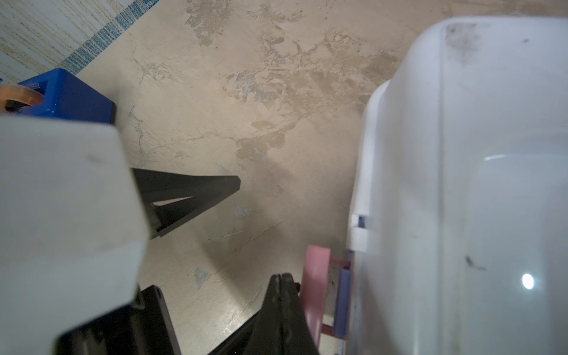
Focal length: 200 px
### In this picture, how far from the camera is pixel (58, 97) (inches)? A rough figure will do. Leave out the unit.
8

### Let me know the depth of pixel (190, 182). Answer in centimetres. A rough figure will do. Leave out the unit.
13

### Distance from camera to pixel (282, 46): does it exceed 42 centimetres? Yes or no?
No.

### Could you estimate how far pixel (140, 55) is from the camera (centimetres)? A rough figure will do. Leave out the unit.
31

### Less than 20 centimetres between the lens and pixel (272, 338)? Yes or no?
Yes.

